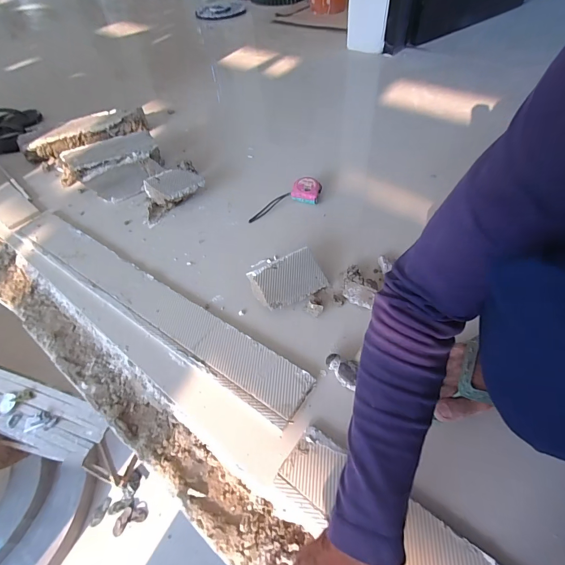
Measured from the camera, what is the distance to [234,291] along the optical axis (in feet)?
2.158

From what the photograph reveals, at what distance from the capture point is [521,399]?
0.595 feet

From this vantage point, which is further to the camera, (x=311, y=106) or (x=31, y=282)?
(x=311, y=106)

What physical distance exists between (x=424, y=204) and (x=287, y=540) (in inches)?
27.39

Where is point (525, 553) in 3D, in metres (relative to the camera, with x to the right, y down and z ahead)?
(0.282, 0.313, 0.382)

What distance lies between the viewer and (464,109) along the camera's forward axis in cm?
104.3

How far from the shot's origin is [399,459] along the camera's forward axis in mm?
282

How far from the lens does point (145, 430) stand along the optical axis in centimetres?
57.5

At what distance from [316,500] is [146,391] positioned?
1.116 ft

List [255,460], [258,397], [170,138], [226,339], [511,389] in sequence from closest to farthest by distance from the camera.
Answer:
[511,389], [255,460], [258,397], [226,339], [170,138]

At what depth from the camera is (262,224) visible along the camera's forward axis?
76.5cm

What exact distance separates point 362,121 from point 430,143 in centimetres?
29.4

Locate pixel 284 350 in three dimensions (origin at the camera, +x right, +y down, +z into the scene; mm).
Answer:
(4, 115, 561)

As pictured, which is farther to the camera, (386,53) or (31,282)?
(386,53)

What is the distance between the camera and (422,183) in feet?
3.542

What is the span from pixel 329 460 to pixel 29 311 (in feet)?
2.379

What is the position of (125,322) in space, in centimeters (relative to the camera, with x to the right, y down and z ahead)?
(-29.3, 7.4, 62.2)

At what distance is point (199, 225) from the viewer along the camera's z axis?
0.760 metres

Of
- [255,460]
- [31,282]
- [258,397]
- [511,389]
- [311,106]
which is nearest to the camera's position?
[511,389]

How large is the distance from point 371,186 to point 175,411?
0.649 meters

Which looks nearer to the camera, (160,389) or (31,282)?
(160,389)

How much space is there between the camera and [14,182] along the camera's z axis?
92.4cm

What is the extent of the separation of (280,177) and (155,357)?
83.5cm
